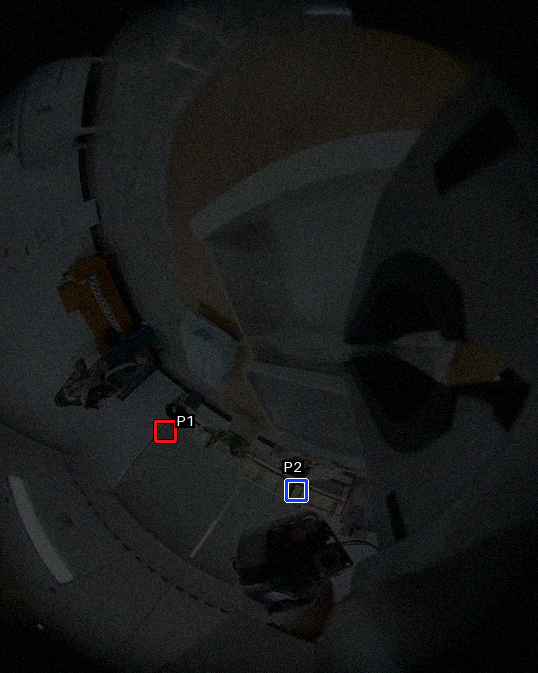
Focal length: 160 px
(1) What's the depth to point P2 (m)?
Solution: roughly 2.29 meters
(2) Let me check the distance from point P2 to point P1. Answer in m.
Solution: roughly 2.74 meters
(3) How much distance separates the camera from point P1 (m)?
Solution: roughly 2.56 meters
